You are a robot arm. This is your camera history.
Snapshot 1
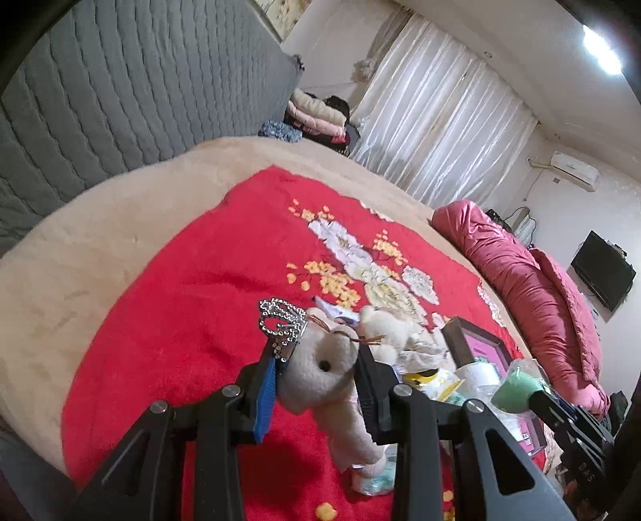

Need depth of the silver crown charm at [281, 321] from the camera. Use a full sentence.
From the viewpoint of this photo, the silver crown charm at [281, 321] is 11cm away.

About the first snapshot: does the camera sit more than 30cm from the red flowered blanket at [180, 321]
No.

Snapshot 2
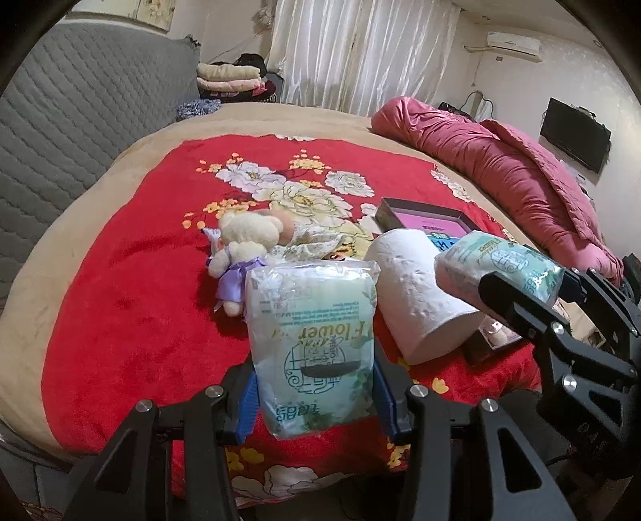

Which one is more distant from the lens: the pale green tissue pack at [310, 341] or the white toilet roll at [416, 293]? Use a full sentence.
Out of the pale green tissue pack at [310, 341] and the white toilet roll at [416, 293], the one further from the camera is the white toilet roll.

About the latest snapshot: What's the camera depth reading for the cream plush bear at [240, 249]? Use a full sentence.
Relative to the camera, the cream plush bear at [240, 249] sits at a depth of 21cm.

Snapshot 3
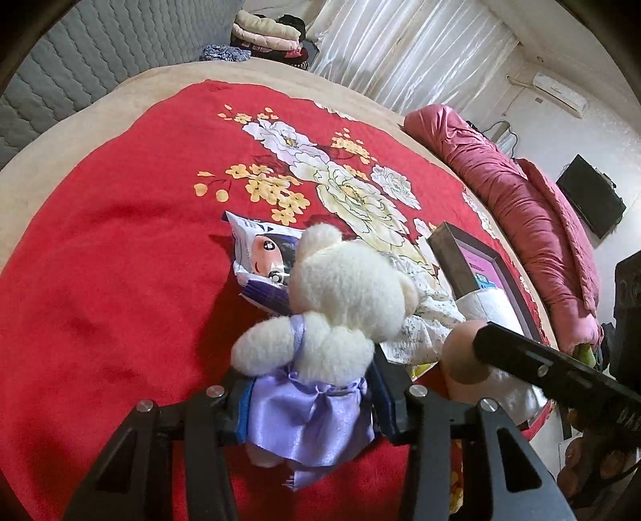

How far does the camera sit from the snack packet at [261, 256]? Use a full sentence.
The snack packet at [261, 256] has a depth from the camera of 16cm.

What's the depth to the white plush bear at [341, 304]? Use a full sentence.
The photo places the white plush bear at [341, 304] at a depth of 9cm.

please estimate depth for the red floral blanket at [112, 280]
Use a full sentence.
The camera sees the red floral blanket at [112, 280] at a depth of 12cm.

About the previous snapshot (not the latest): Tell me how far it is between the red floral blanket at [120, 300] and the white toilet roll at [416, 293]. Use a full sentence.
The vector from the red floral blanket at [120, 300] to the white toilet roll at [416, 293] has a length of 30cm.

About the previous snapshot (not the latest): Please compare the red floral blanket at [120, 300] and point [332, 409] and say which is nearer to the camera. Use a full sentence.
Depth-wise, of the red floral blanket at [120, 300] and point [332, 409], the nearer is point [332, 409].

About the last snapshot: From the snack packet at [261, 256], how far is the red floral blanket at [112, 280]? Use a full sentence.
The distance separating the snack packet at [261, 256] and the red floral blanket at [112, 280] is roughly 10cm.

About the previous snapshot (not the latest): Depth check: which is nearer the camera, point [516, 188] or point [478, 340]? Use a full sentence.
Weighing point [516, 188] against point [478, 340] for camera distance, the nearer is point [478, 340].

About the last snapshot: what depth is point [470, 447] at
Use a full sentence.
The z-distance from the camera to point [470, 447] is 6cm.

